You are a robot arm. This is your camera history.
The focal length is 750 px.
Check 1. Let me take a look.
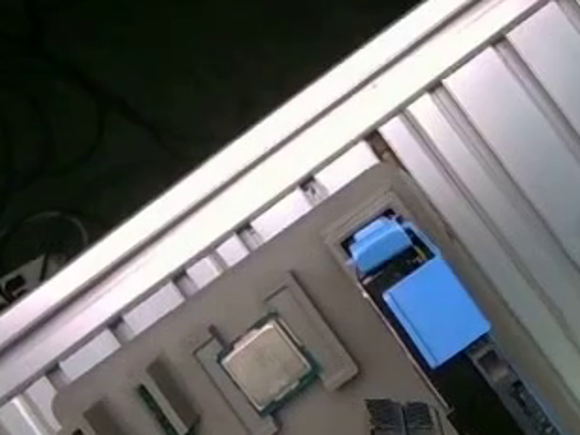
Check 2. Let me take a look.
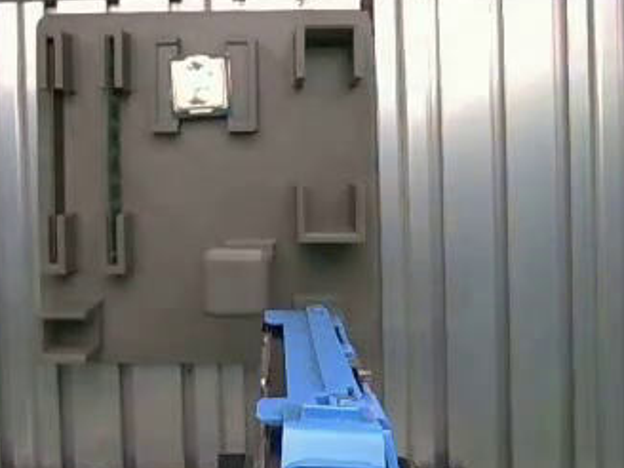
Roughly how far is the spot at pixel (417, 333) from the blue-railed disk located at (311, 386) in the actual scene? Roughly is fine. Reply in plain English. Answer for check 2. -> They're about 33 cm apart.
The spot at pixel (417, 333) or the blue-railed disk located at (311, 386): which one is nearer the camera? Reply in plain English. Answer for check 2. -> Going with the blue-railed disk located at (311, 386).
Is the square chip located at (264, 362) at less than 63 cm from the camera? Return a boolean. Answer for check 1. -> true
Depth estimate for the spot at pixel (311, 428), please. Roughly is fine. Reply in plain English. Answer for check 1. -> About 37 cm.
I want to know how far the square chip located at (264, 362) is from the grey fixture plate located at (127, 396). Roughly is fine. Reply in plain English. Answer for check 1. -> Around 7 cm, point to point.
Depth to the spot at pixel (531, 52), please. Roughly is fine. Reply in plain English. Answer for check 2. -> 47 cm or so.
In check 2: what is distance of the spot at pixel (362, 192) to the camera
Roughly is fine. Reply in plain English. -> The depth is 45 cm.
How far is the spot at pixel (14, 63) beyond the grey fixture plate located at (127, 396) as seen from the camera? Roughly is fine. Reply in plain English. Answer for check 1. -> About 86 cm further away.
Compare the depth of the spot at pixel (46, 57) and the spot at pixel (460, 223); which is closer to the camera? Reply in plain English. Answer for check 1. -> Looks like the spot at pixel (460, 223).
